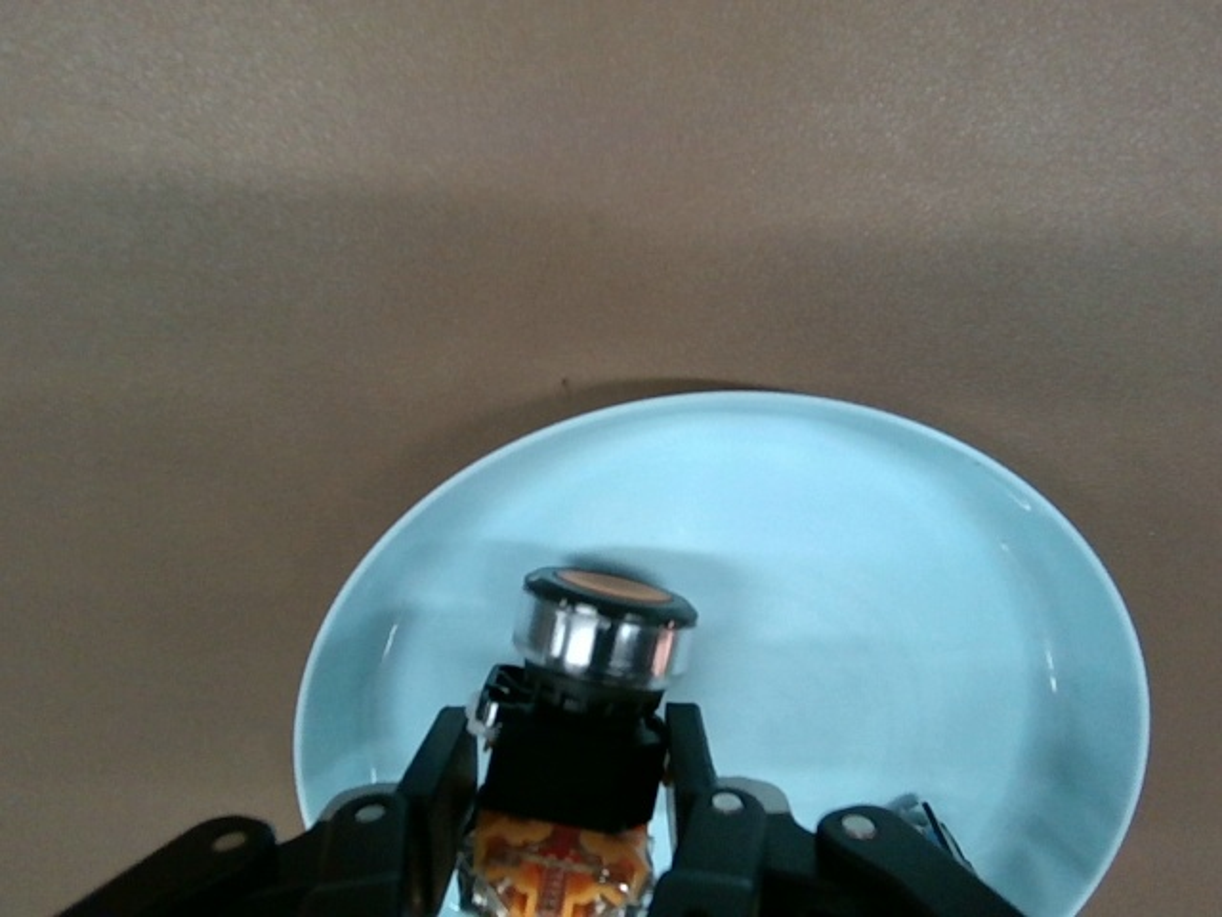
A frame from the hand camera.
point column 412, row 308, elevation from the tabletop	0.0 in.
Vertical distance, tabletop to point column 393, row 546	0.7 in.
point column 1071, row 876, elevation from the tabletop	0.7 in.
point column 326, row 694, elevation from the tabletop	0.7 in.
